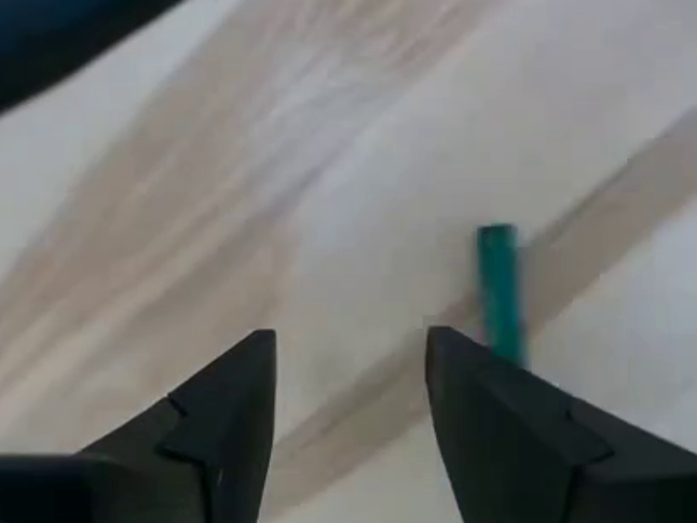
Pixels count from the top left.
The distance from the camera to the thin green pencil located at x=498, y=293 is 12.6cm.
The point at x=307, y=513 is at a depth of 13.6cm.
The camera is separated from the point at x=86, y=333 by 14.6cm.
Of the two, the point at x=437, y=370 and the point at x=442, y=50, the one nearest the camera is the point at x=437, y=370.
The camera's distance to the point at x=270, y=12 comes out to 13.7cm.
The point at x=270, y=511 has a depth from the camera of 13.8cm.
